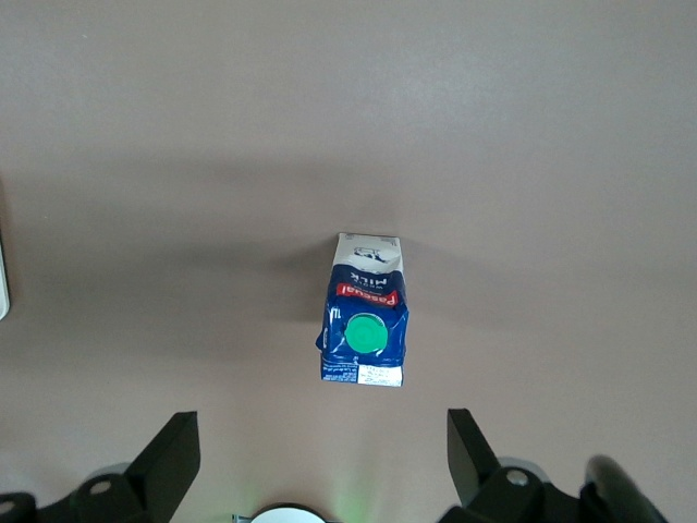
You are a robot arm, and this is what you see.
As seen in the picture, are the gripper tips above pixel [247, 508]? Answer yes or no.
Yes.
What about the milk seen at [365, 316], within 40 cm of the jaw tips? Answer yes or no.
Yes.
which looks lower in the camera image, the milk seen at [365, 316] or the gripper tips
The gripper tips.
